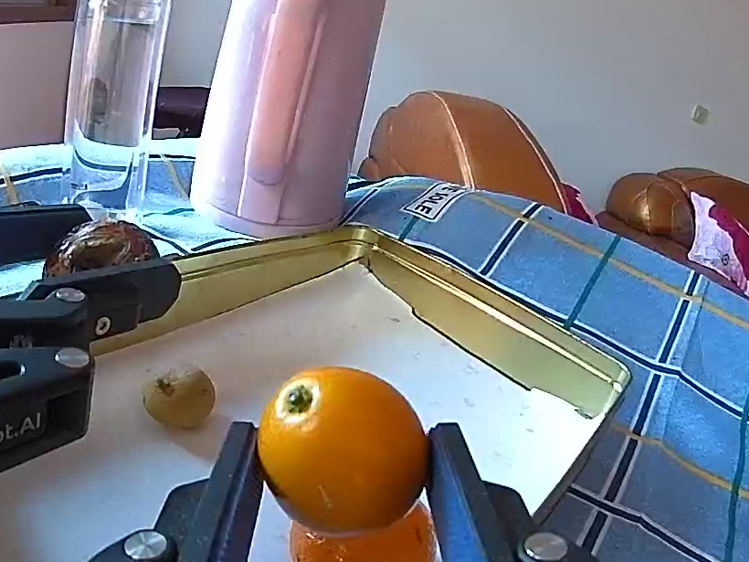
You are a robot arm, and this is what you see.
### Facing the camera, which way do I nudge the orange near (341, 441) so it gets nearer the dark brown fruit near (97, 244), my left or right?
Right.

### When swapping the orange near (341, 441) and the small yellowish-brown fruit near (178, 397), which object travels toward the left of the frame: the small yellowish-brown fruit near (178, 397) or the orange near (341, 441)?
The orange.

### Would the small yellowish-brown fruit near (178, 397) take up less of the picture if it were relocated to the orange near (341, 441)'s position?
No.

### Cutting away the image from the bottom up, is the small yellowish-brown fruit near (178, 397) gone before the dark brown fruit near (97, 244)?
Yes.

